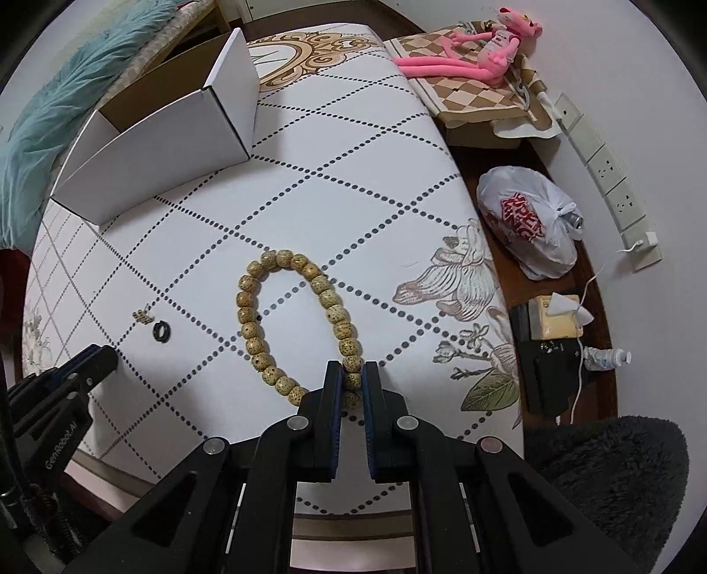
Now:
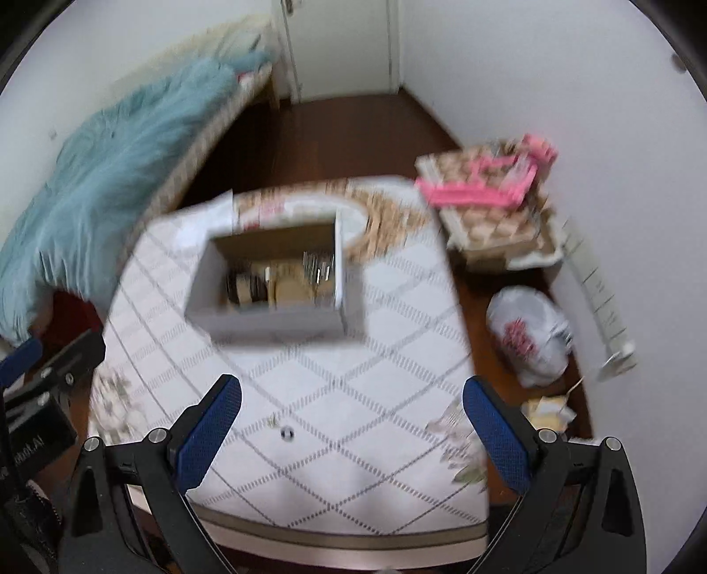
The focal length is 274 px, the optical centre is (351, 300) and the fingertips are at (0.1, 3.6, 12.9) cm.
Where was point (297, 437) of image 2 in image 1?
[175, 335]
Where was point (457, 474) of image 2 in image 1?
[470, 392]
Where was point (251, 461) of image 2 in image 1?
[126, 385]
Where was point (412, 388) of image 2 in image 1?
[360, 226]
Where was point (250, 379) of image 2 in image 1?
[127, 261]
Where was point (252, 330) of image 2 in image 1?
[135, 196]
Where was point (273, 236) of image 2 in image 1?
[163, 81]
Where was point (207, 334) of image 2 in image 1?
[95, 225]
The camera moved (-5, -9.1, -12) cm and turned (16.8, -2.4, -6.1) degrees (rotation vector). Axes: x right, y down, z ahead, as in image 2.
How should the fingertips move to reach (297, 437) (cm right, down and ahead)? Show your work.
In image 1: (175, 335)
Lens distortion: too large to triangulate
Depth by eye ≈ 25.7 cm
Right of the camera ≈ -5.7 cm
Down from the camera ≈ 14.3 cm
Offset = (right, down, depth) - fingertips = (-5.7, 14.3, 25.7) - (0.1, 3.6, 12.9) = (-5.8, 10.7, 12.8) cm
Between the fingers? no
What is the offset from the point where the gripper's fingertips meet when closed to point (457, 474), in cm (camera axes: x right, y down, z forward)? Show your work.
In image 1: (470, 392)
Lens distortion: too large to triangulate
Depth by eye ≈ 22.2 cm
Right of the camera ≈ 10.8 cm
Down from the camera ≈ 17.8 cm
Offset = (right, down, depth) - fingertips = (10.8, 17.8, 22.2) - (0.1, 3.6, 12.9) = (10.7, 14.2, 9.3) cm
Between the fingers? no
